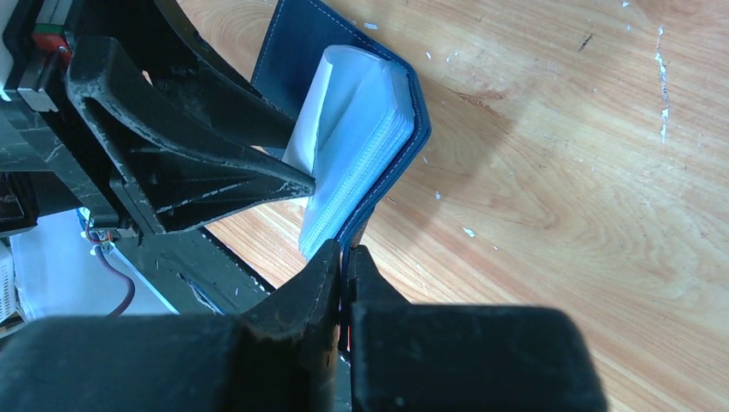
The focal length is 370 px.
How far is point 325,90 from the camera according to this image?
6.87 inches

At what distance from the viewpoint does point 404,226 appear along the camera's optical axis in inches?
8.81

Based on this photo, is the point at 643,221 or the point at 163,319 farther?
the point at 643,221

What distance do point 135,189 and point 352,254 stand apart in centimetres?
9.2

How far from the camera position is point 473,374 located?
0.030 meters

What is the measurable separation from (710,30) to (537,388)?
17.2cm

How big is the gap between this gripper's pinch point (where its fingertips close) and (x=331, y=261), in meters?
0.033

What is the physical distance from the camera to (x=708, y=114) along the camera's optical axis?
139 millimetres

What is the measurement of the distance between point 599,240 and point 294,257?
0.651 feet

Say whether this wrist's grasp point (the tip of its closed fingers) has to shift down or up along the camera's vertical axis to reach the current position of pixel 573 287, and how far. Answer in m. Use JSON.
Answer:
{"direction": "down", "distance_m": 0.023}

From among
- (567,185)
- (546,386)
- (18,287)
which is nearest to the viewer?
(546,386)

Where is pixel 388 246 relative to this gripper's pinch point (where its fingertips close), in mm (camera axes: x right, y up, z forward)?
(23, -9, 85)

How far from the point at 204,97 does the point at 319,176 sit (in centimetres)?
6.8

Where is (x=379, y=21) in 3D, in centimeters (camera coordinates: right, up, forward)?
(1.0, 9.9, 19.8)

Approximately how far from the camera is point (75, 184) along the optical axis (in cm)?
13.9

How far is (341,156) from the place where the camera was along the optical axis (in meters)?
0.176

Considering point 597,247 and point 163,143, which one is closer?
point 163,143

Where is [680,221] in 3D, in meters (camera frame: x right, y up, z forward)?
(0.133, -0.007, 0.152)

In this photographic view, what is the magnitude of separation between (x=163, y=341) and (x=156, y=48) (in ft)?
0.523

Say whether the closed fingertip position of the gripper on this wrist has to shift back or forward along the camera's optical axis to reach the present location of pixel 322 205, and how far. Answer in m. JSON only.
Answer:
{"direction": "forward", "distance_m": 0.030}

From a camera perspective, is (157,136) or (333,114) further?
(333,114)

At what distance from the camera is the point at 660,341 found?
16.7cm

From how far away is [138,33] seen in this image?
0.482ft

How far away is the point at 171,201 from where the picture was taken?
168 mm

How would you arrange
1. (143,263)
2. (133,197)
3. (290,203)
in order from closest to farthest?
1. (133,197)
2. (290,203)
3. (143,263)

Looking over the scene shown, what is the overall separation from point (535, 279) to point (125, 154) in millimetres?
193

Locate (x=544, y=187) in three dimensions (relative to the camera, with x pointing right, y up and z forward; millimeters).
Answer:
(88, 8, 176)
